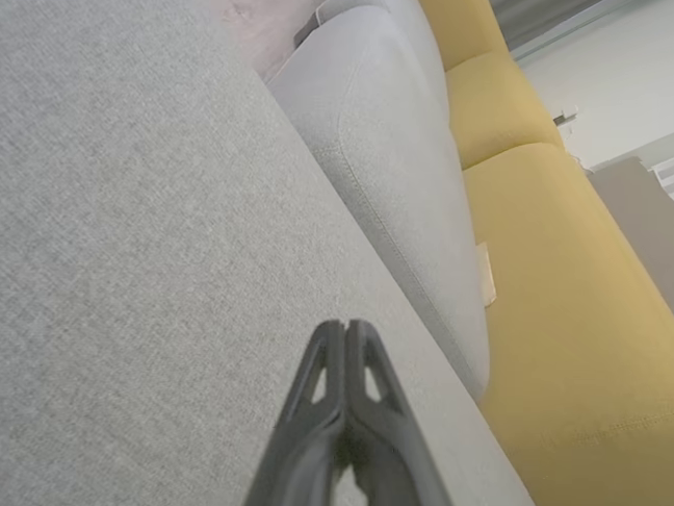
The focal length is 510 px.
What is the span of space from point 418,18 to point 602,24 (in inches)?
60.24

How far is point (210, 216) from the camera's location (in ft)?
0.821

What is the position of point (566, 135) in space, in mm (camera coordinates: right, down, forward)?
(995, -508, 2229)

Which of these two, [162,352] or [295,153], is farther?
[295,153]

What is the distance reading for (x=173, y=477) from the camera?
0.173 metres

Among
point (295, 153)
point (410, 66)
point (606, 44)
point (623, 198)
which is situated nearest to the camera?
point (295, 153)

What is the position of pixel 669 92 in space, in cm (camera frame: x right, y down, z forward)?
(133.7, -64.8, 205.1)

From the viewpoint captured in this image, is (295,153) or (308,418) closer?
(308,418)

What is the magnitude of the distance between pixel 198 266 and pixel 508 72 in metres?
2.371

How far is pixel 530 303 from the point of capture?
3.497 feet

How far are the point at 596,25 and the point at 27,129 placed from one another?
362.5 cm

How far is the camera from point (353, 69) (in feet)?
2.973

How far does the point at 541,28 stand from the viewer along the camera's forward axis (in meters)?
3.495

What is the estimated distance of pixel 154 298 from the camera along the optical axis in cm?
19.8

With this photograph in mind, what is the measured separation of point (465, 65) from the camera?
8.792 feet

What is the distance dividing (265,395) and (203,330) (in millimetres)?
44

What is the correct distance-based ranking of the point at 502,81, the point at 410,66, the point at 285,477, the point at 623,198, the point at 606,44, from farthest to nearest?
the point at 606,44, the point at 502,81, the point at 623,198, the point at 410,66, the point at 285,477

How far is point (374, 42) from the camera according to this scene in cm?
112.9

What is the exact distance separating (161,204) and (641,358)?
87.2 centimetres

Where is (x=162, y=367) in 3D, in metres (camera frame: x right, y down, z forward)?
(-0.065, 0.043, 0.188)

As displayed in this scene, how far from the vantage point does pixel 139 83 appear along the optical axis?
0.248 meters

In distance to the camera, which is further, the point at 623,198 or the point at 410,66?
the point at 623,198

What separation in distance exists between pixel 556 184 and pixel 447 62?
158.8 cm
